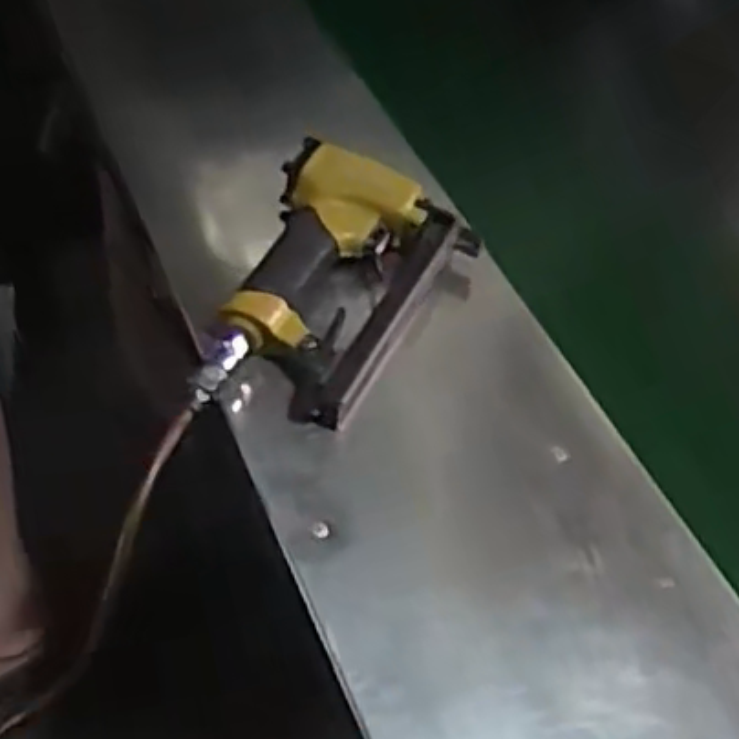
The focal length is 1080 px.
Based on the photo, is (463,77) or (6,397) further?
(463,77)

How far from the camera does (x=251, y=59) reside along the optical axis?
105.8 centimetres

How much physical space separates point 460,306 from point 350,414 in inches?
5.60

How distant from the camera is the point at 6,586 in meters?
1.17

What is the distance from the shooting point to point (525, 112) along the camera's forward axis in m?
1.84

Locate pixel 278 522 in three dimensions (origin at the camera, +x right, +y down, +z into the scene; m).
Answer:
(-0.051, 0.086, 0.618)

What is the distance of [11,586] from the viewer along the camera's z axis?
1179mm

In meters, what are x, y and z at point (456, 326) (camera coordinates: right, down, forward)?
(0.059, -0.030, 0.742)

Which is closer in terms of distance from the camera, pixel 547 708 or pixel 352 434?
pixel 547 708

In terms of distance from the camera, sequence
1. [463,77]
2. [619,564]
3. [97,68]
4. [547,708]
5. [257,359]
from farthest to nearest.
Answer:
[463,77] → [97,68] → [257,359] → [619,564] → [547,708]

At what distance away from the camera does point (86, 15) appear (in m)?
1.05

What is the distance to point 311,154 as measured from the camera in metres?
0.74

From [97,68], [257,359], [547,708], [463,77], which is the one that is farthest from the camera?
[463,77]

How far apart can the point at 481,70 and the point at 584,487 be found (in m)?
1.15

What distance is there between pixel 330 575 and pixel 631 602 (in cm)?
16.3

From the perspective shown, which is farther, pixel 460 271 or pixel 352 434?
pixel 460 271

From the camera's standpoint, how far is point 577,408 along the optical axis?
0.67 meters

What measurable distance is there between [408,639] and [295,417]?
0.15 m

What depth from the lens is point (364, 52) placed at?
1628 millimetres

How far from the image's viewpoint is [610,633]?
22.91 inches

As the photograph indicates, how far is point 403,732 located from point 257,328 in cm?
25.5

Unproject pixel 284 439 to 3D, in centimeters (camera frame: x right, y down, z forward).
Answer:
(-5.1, 4.2, 65.0)

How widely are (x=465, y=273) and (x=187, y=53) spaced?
1.542ft
